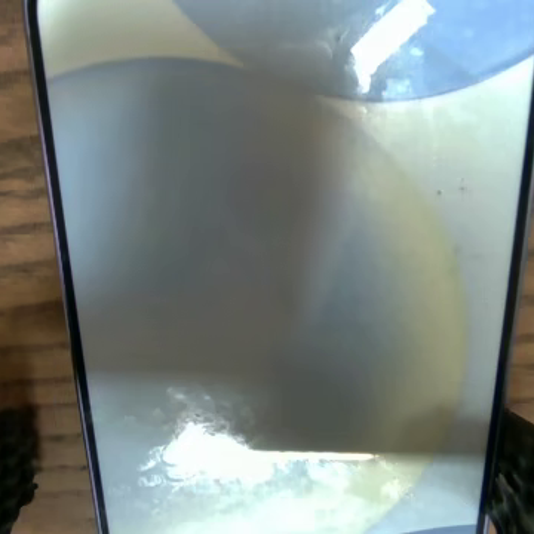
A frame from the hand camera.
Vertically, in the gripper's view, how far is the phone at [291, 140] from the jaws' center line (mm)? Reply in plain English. Jog 56 mm up.
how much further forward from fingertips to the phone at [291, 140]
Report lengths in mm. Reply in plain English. Approximately 10 mm.
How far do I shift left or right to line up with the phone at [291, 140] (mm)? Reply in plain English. Should be 9 mm to the right.
